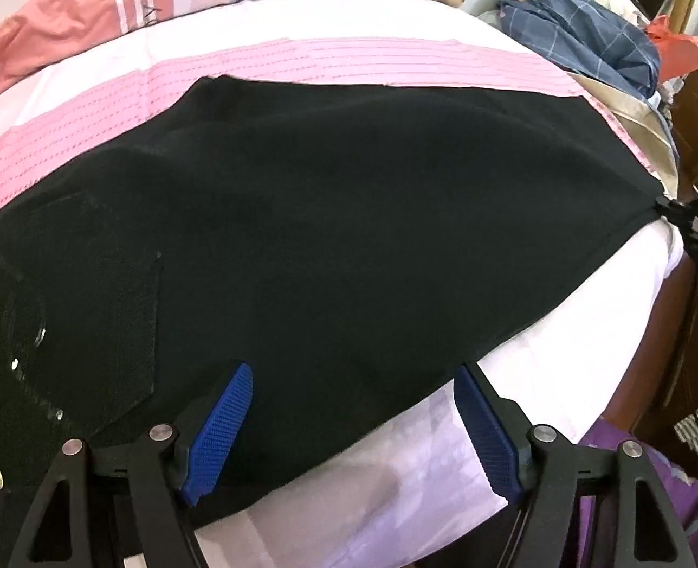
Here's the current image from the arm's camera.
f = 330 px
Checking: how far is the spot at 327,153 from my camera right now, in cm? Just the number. 17.7
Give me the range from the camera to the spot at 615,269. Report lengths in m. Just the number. 0.204
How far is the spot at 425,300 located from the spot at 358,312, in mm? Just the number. 33
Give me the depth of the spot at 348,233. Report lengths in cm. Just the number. 15.9
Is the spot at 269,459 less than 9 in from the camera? Yes.
